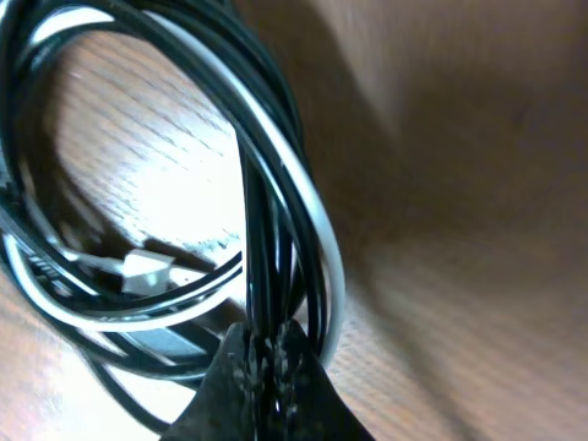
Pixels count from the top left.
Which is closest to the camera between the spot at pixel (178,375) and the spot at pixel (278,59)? The spot at pixel (278,59)
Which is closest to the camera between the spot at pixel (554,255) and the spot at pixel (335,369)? The spot at pixel (554,255)
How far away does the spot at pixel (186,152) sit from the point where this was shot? 11.0 centimetres
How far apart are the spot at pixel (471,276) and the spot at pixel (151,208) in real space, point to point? 9.2 centimetres
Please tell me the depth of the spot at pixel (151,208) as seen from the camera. 11.8 centimetres
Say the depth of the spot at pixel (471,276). 10.9 centimetres
